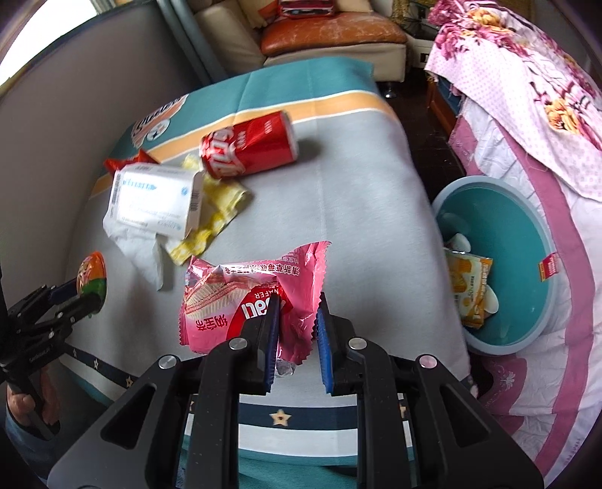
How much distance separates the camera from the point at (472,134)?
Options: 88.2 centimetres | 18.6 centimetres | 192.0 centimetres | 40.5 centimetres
40.5 centimetres
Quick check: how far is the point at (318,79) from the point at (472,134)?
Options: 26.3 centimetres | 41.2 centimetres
41.2 centimetres
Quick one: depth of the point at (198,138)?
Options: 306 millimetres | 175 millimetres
306 millimetres
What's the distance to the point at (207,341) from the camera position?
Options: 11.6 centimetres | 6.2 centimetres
11.6 centimetres
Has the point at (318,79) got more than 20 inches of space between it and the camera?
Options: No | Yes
No
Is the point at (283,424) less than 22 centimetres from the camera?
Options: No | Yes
Yes
